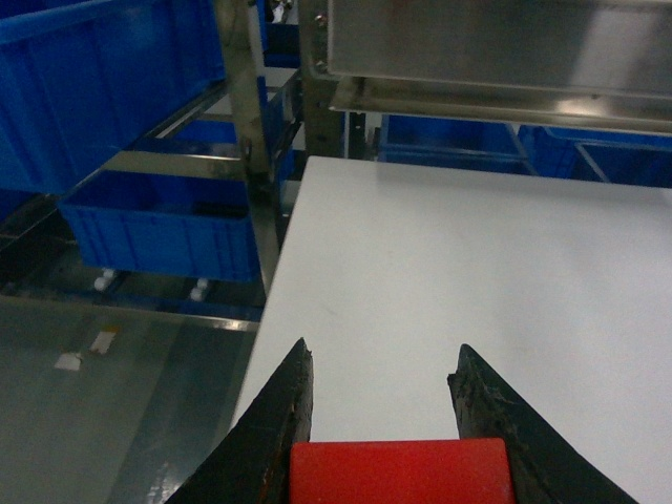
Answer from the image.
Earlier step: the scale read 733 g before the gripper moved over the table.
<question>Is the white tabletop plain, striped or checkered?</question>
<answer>Plain</answer>
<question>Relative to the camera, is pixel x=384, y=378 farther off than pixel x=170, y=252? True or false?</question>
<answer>False.</answer>
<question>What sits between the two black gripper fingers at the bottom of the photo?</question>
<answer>A red-orange block-like object</answer>
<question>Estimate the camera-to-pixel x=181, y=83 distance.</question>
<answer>~68.0 cm.</answer>
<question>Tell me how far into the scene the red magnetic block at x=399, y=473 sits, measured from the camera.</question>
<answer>~6.3 cm.</answer>
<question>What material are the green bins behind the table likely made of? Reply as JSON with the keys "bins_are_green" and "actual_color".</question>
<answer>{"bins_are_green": false, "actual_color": "blue"}</answer>
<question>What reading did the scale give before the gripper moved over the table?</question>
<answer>733 g</answer>
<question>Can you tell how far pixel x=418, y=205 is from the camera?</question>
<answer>~42.2 cm.</answer>
